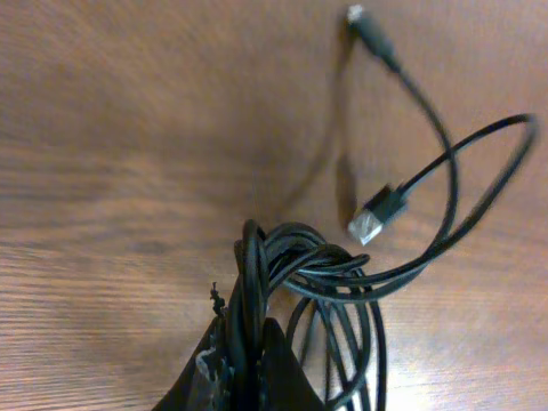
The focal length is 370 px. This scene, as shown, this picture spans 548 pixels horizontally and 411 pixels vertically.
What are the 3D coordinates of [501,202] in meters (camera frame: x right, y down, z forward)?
(0.151, -0.002, 0.253)

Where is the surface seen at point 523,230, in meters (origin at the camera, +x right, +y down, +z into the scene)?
(0.172, 0.017, 0.264)

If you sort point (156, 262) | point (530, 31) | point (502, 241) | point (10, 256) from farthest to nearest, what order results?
point (530, 31) > point (502, 241) > point (156, 262) > point (10, 256)

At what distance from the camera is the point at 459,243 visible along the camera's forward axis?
0.231 meters

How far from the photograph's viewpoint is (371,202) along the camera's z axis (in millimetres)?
196

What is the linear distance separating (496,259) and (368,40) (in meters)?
0.163

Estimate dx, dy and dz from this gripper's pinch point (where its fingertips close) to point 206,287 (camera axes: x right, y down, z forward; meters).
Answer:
(-0.022, 0.000, 0.059)

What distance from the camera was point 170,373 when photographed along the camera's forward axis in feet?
0.479

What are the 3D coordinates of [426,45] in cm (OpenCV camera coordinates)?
(9.0, -9.5, 22.4)

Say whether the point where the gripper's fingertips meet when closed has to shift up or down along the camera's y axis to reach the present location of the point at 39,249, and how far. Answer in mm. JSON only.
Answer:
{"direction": "up", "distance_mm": 18}

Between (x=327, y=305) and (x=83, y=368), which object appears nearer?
(x=83, y=368)

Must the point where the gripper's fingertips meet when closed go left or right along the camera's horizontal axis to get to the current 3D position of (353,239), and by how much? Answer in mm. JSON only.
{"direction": "right", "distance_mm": 47}

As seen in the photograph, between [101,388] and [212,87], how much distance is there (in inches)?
5.03

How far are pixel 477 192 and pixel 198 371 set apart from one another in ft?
0.756

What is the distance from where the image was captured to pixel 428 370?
0.215 m

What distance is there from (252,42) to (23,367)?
158 millimetres

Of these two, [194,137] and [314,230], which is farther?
[314,230]

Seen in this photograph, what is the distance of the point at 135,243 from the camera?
0.141 m

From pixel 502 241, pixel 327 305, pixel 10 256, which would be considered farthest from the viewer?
pixel 502 241

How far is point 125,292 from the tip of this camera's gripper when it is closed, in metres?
0.067

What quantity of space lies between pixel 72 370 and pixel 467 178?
0.769 feet

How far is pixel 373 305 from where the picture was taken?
0.188 m

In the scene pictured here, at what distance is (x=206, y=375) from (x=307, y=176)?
0.128 metres

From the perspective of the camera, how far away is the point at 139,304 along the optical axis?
141 mm

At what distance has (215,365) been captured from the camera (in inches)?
2.64

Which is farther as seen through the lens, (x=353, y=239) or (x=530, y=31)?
(x=530, y=31)

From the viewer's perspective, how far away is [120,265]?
5.44 inches
